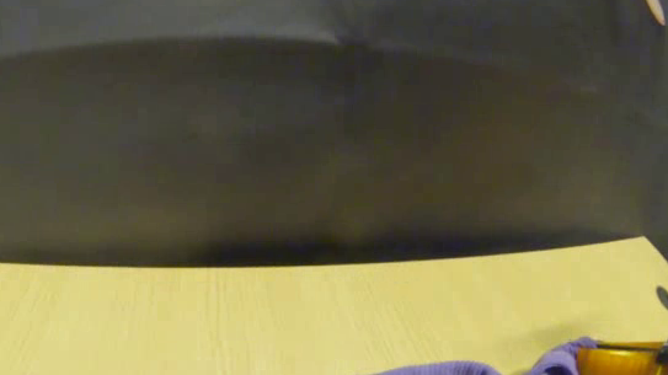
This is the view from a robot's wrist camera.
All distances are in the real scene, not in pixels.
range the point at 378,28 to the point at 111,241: 283mm
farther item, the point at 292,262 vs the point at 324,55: The point at 292,262
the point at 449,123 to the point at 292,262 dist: 188mm
